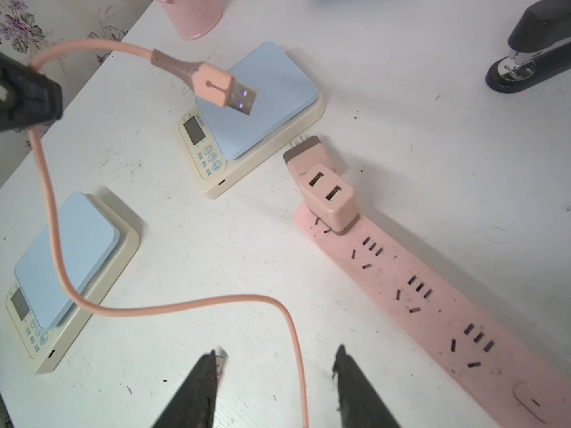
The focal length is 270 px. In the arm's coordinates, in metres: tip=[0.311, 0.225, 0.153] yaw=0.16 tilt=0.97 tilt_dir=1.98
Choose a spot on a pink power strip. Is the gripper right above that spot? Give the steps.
Pink power strip: pixel (553, 419)
Going straight down, the gripper lands at: (333, 365)
Gap right in the image ≈ 0.122 m
Gap up in the image ≈ -0.023 m
Image right, in the arm's axes = (cos(yaw), sin(yaw)) = (cos(0.16), sin(0.16)) = (0.987, 0.159)
Image up, in the arm's axes = (-sin(yaw), cos(yaw)) = (-0.159, 0.987)
Move = gap right × image right + gap up × image up = 0.122 × (0.987, 0.159) + (-0.023) × (-0.159, 0.987) = (0.124, -0.003) m
New position = tip + move = (0.311, 0.225) + (0.124, -0.003) = (0.435, 0.222) m
Distance to move = √(0.124² + (-0.003)²) = 0.124 m
Lined up (within 0.02 m)? 0.124 ≥ 0.02, so no
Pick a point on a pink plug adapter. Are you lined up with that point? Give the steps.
Pink plug adapter: pixel (329, 194)
Going straight down, the gripper lands at: (333, 365)
Gap right in the image ≈ 0.017 m
Gap up in the image ≈ 0.105 m
Image right, in the arm's axes = (cos(yaw), sin(yaw)) = (cos(0.16), sin(0.16)) = (0.987, 0.159)
Image up, in the arm's axes = (-sin(yaw), cos(yaw)) = (-0.159, 0.987)
Move = gap right × image right + gap up × image up = 0.017 × (0.987, 0.159) + 0.105 × (-0.159, 0.987) = (0.000, 0.106) m
New position = tip + move = (0.311, 0.225) + (0.000, 0.106) = (0.311, 0.331) m
Distance to move = √(0.000² + 0.106²) = 0.106 m
Lined up (within 0.02 m)? 0.106 ≥ 0.02, so no
